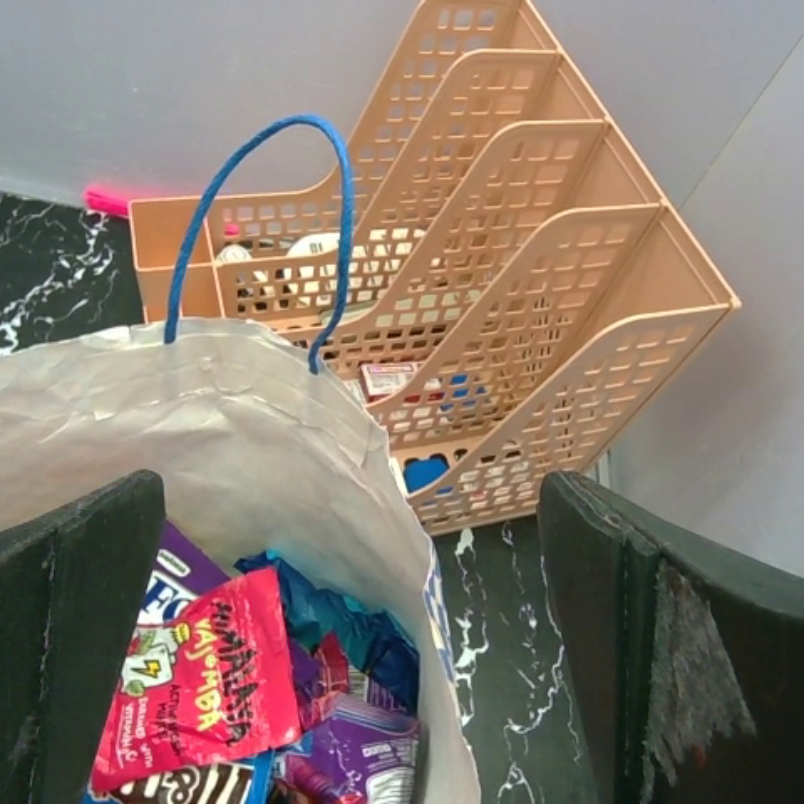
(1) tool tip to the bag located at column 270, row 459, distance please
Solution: 0.237 meters
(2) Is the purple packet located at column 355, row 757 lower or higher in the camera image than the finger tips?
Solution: lower
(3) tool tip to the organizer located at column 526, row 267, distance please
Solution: 0.295 meters
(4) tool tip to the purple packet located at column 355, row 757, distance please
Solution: 0.199 meters
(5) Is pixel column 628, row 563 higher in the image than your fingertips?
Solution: no
